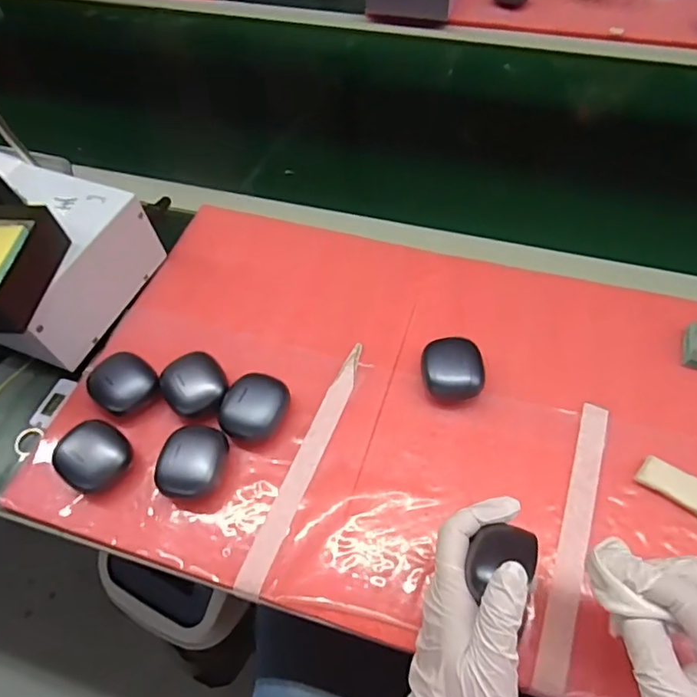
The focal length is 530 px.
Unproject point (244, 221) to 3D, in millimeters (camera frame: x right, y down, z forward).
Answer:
(-112, -138, 587)

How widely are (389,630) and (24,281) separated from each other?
0.36 m

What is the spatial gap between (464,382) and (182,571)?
25.3 cm

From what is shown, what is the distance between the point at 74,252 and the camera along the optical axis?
45.9cm

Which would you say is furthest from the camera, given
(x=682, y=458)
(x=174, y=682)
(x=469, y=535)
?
(x=174, y=682)

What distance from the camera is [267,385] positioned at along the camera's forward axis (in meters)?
0.44

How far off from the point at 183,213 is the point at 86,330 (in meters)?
0.17

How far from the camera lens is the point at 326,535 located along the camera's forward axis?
393 mm

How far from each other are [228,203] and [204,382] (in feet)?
0.84

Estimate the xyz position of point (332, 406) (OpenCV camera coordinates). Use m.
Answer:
(-0.013, 0.049, 0.449)

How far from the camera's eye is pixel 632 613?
269mm

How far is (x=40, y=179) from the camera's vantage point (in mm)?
529

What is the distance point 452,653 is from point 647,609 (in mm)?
103

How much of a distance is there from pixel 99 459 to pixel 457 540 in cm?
27.5

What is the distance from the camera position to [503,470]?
0.41m

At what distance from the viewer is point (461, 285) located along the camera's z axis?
1.715ft

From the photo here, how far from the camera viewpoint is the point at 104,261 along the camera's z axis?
486mm

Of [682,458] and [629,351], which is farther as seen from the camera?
[629,351]

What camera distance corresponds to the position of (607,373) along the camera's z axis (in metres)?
0.45

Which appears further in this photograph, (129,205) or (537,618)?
(129,205)

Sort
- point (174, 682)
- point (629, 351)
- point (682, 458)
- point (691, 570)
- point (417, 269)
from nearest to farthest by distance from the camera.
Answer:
point (691, 570), point (682, 458), point (629, 351), point (417, 269), point (174, 682)

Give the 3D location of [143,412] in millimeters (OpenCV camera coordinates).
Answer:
(-173, 54, 461)

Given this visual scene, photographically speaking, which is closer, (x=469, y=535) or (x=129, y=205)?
(x=469, y=535)
